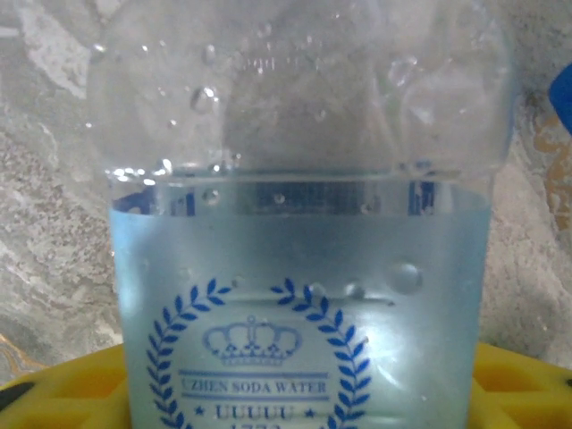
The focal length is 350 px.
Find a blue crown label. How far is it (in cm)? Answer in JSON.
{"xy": [253, 375], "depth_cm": 5.4}
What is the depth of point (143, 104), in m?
0.09
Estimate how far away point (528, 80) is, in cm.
9.8
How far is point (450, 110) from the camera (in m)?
0.10
